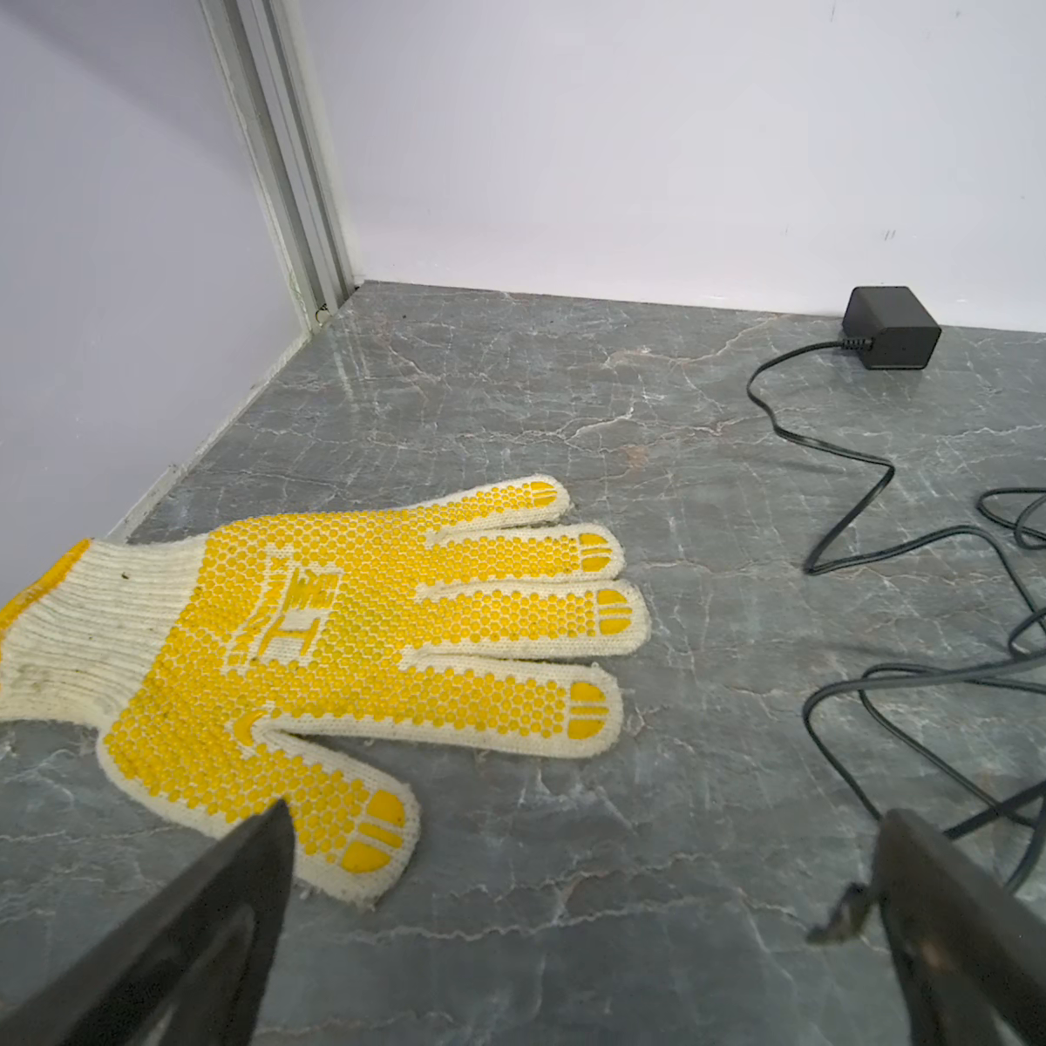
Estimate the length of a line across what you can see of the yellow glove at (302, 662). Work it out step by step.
Real size ≈ 13.8 cm
Edge pixels: (281, 515), (337, 896)
Size in the image = √((337 − 281)² + (896 − 515)²) = 385 px
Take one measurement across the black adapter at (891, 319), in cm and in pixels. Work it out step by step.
Real size ≈ 4.9 cm
Edge pixels: (891, 286), (891, 369)
Size in the image = 369 − 286 = 83 px
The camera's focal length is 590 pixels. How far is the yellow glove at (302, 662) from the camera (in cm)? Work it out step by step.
Depth = focal length × real size / size in the image = 590 × 13.8 / 385 = 21.1 cm
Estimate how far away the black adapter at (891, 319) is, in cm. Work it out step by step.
Depth = focal length × real size / size in the image = 590 × 4.9 / 83 = 34.8 cm
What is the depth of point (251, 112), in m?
0.372
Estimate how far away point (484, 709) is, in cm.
20.0
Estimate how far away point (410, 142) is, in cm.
39.5
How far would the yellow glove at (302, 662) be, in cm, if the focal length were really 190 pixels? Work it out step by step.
Depth = focal length × real size / size in the image = 190 × 13.8 / 385 = 6.8 cm
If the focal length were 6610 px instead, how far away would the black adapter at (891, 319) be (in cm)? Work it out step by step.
Depth = focal length × real size / size in the image = 6610 × 4.9 / 83 = 390.2 cm
